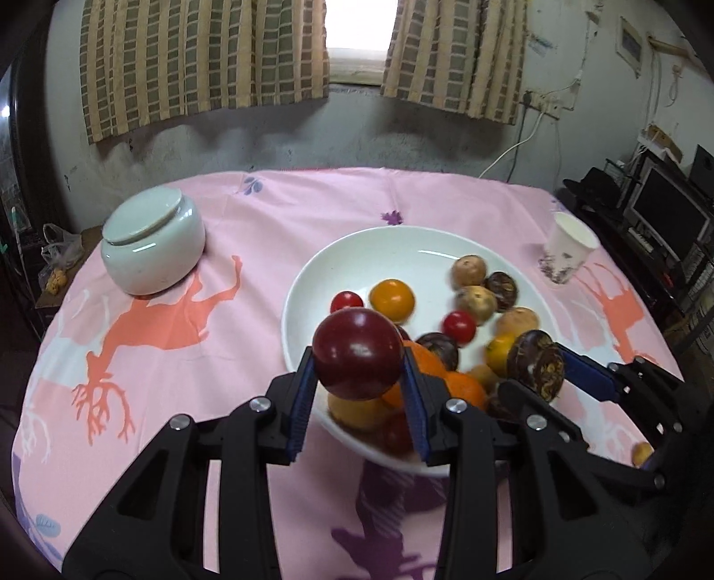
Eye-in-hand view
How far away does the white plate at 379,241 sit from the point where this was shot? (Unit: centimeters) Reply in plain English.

From the viewpoint of this photo, the white plate at 379,241 is 29.5 cm away.

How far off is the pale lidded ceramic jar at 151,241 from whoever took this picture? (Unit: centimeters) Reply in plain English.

From where the picture was taken, the pale lidded ceramic jar at 151,241 is about 21.4 cm away.

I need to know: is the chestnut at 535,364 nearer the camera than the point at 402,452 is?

yep

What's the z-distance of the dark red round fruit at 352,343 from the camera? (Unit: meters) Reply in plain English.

Measured from the camera, the dark red round fruit at 352,343 is 0.099 m away.

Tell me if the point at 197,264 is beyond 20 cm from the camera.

yep

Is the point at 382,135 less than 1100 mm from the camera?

yep

